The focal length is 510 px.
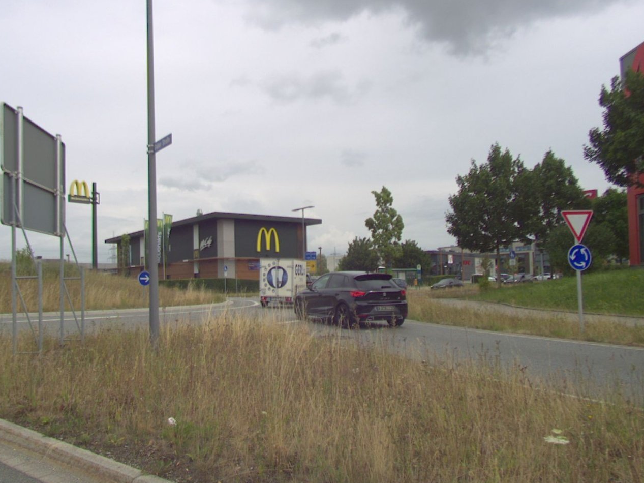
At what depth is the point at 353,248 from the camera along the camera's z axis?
225 ft

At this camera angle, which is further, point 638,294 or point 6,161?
point 638,294

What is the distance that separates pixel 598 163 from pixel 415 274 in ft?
142

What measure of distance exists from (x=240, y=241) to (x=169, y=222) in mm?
10078

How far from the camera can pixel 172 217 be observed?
210 feet

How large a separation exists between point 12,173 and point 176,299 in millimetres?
15508

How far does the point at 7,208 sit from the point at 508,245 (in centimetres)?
2850

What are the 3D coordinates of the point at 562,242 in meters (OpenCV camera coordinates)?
(12.83, 0.10, 29.67)

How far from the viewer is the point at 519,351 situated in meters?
9.48

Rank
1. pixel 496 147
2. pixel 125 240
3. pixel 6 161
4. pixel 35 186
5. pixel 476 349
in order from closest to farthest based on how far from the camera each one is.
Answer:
pixel 6 161 → pixel 35 186 → pixel 476 349 → pixel 496 147 → pixel 125 240

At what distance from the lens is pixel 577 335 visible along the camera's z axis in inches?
471

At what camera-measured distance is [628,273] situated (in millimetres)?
23485

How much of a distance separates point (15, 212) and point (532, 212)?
28816 millimetres

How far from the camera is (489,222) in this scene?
30993 millimetres

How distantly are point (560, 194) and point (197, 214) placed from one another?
4735 centimetres

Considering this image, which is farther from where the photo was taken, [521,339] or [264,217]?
[264,217]

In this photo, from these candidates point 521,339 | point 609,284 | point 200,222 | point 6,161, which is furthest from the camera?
point 200,222

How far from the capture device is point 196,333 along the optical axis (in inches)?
351

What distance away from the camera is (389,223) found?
1089 inches

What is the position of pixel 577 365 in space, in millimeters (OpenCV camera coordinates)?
(3757, 1810, 8137)

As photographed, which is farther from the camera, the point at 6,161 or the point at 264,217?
the point at 264,217

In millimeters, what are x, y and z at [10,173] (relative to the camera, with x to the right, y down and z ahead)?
(-4266, -915, 6480)

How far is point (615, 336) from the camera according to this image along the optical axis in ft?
37.9
